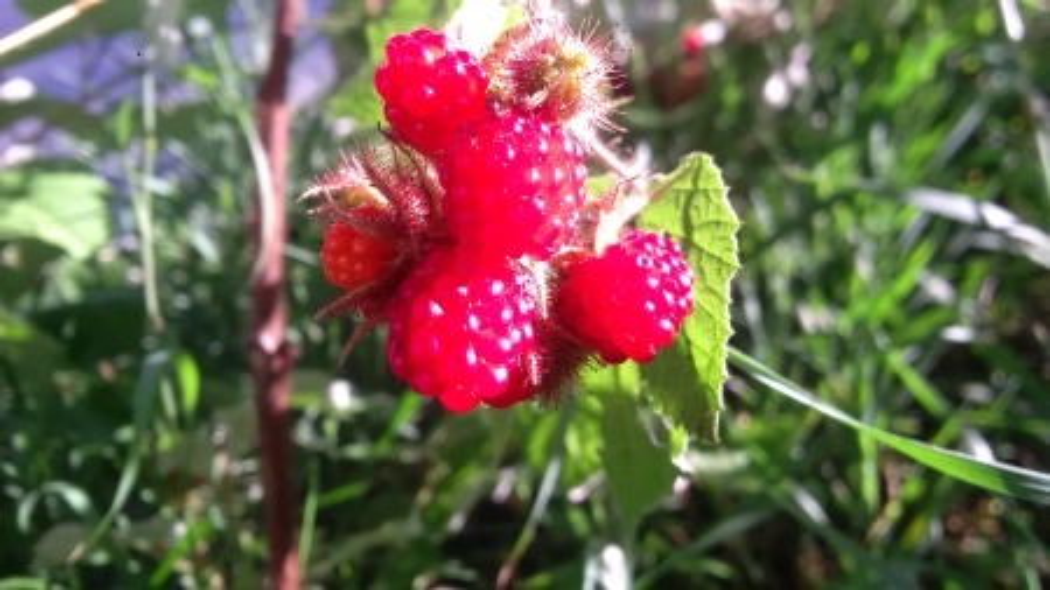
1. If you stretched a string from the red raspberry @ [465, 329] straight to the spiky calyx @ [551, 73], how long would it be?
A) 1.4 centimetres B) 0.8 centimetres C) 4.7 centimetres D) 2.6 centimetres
D
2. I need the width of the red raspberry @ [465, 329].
1.4 centimetres
